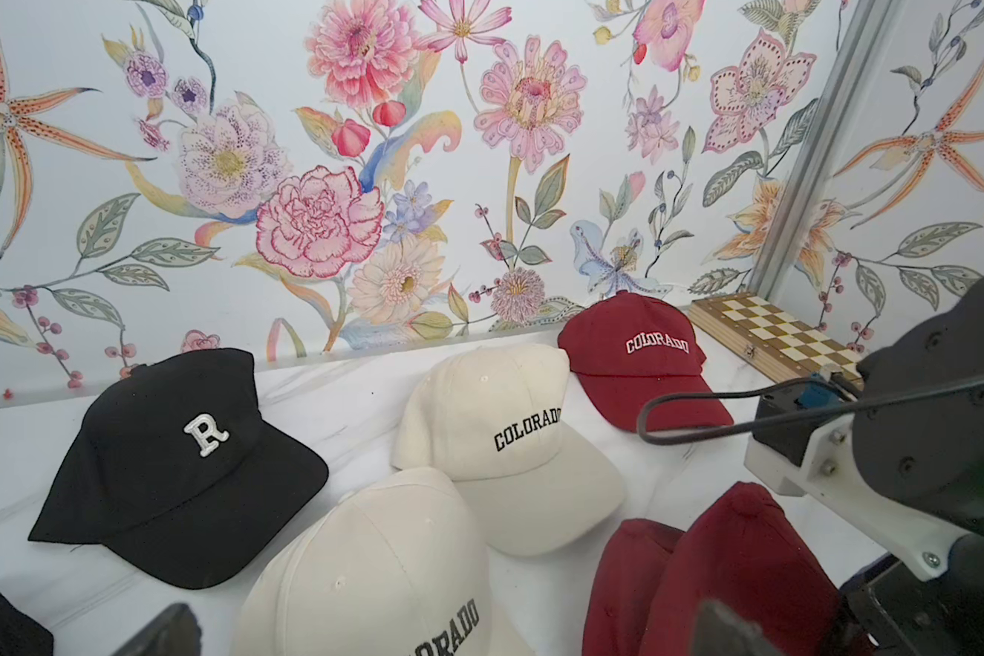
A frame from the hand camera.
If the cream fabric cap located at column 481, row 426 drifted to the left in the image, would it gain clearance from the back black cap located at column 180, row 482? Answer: no
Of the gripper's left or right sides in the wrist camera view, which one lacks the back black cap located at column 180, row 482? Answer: right
